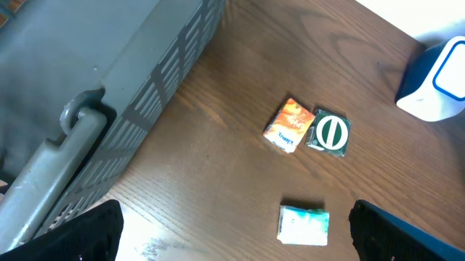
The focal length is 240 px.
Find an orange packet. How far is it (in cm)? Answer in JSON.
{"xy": [286, 130], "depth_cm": 36.9}
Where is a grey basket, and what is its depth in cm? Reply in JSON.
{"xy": [158, 36], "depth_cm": 18.0}
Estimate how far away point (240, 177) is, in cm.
37.9
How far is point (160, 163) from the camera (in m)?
0.361
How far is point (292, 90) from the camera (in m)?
0.413
